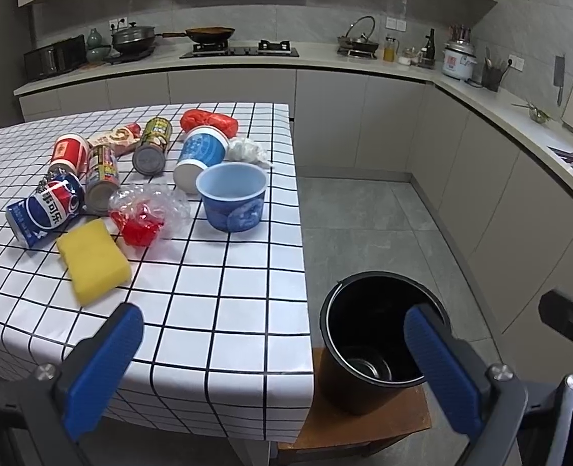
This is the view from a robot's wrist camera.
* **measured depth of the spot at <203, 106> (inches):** 27
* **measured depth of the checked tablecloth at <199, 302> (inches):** 11
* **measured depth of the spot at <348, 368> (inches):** 17
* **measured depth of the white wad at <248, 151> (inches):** 18
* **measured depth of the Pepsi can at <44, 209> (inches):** 11
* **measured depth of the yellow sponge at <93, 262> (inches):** 10
